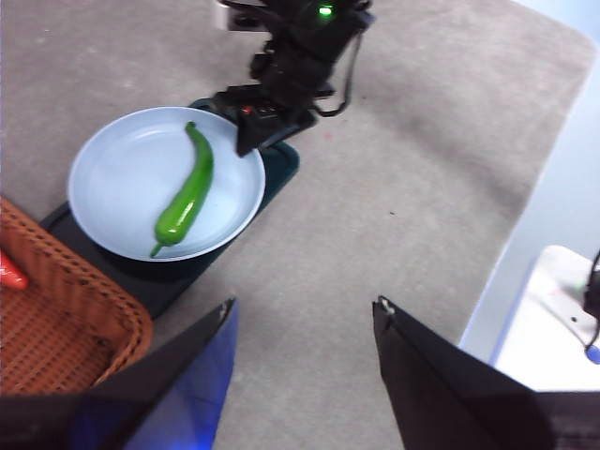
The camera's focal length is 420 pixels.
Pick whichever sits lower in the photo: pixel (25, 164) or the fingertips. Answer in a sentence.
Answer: The fingertips are lower in the photo.
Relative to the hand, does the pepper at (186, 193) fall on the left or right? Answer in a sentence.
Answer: In this image, the pepper at (186, 193) sits on the gripper's left.
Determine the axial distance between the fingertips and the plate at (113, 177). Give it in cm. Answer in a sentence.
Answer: The forward offset of the plate at (113, 177) from the gripper's fingertips along the gripper's pointing direction is 34 cm.
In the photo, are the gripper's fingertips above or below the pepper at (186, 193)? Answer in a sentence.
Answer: In the photo, the gripper's fingertips are below the pepper at (186, 193).
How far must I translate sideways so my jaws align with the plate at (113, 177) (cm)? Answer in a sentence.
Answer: The lateral move that lines the hand up with the plate at (113, 177) is 21 cm to the left.
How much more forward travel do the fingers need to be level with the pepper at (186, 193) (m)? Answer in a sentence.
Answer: Depth-wise, along the approach, the pepper at (186, 193) lies in front of the fingers by 0.32 m.
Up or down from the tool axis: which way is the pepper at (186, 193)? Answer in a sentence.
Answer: In the gripper's frame, the vertical direction toward the pepper at (186, 193) is down.
